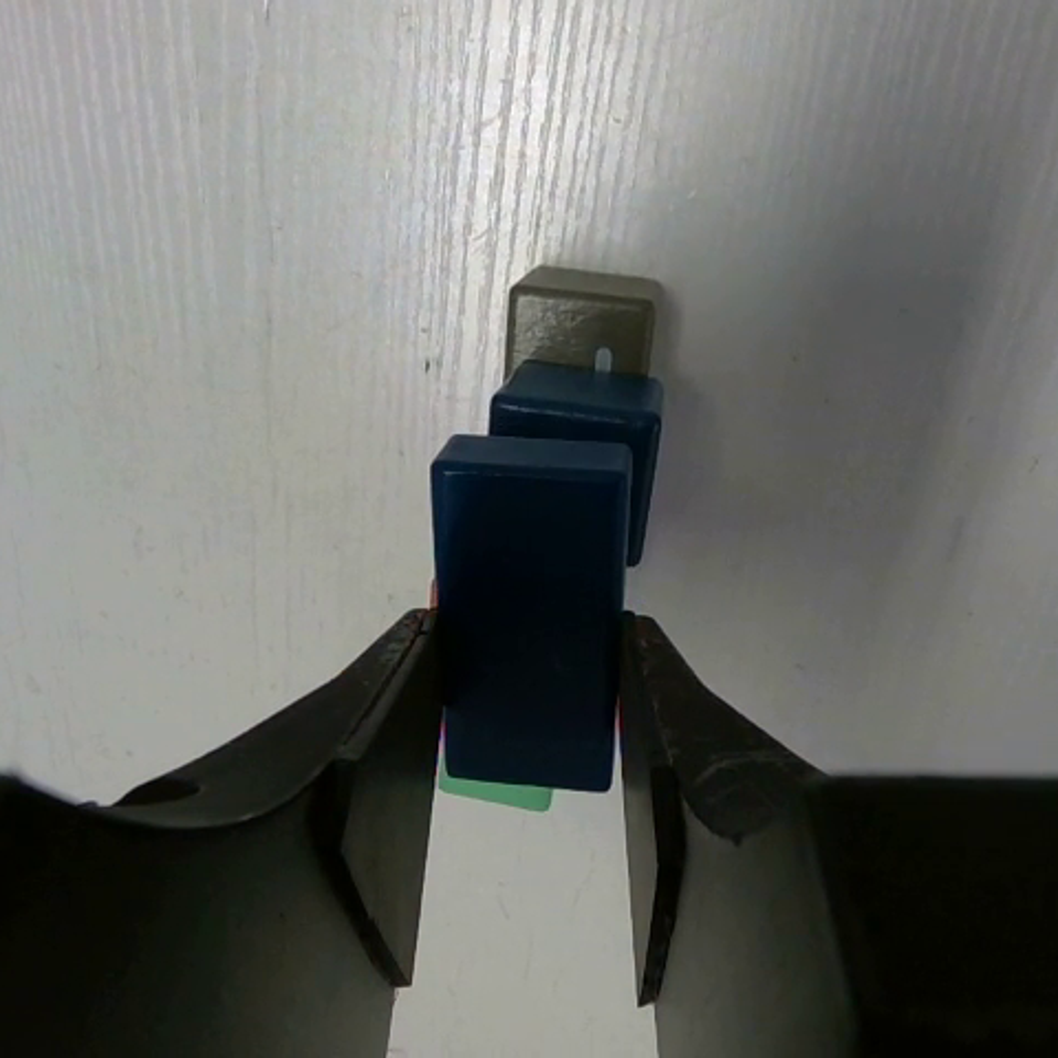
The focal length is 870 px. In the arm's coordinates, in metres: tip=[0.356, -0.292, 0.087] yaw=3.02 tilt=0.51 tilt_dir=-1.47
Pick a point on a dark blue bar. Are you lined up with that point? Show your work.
Dark blue bar: at (527, 512)
Spot straight below the gripper: (532, 634)
Error right in the picture ≈ 0.001 m
Error up in the picture ≈ 0.025 m
Picture right, in the arm's axes = (cos(yaw), sin(yaw)) = (cos(3.02), sin(3.02)) = (-0.993, 0.121)
Picture up, in the arm's axes = (-sin(yaw), cos(yaw)) = (-0.121, -0.993)
Move = error right × picture right + error up × picture up = 0.001 × (-0.993, 0.121) + 0.025 × (-0.121, -0.993) = (-0.004, -0.025) m
Goal = tip + move = (0.356, -0.292) + (-0.004, -0.025) = (0.352, -0.317) m
Distance to move = √((-0.004)² + (-0.025)²) = 0.025 m
Lined up (within 0.02 m)? 0.025 ≥ 0.02, so no
